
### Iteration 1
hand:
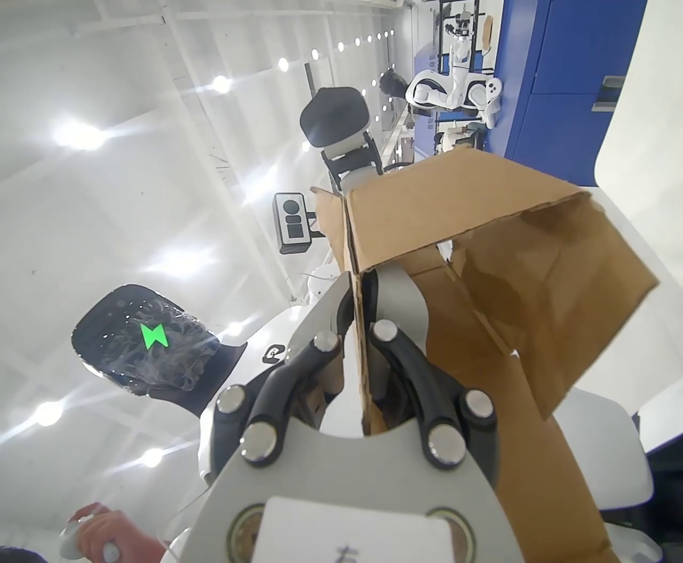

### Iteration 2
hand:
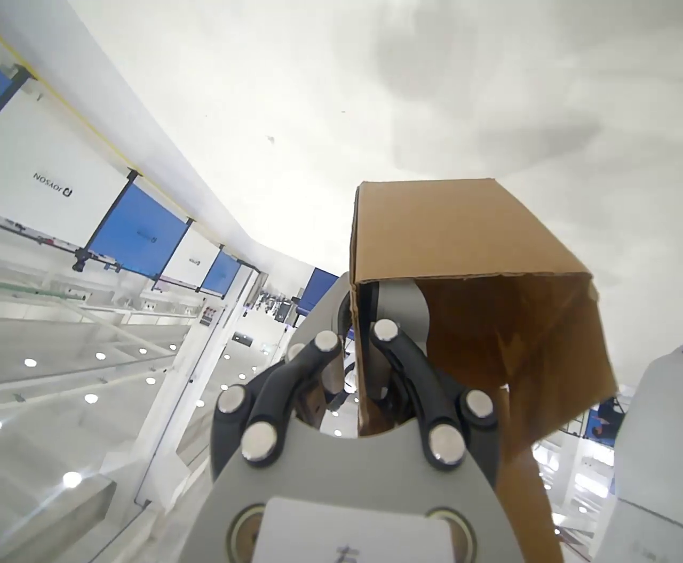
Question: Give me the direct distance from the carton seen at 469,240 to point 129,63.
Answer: 0.36 metres

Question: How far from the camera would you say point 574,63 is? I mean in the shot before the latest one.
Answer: 0.65 metres

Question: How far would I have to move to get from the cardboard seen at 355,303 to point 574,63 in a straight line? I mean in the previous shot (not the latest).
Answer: 1.00 metres

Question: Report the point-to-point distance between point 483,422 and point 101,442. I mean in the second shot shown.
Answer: 5.84 metres

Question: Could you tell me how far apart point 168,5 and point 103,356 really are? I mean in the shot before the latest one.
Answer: 4.48 metres

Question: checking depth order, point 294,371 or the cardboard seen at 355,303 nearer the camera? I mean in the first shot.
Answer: Point 294,371

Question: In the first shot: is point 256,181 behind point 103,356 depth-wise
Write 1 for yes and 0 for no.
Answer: 1

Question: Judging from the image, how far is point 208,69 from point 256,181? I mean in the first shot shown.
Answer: 1.58 metres

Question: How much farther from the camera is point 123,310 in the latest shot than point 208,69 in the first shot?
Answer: 1.12 metres

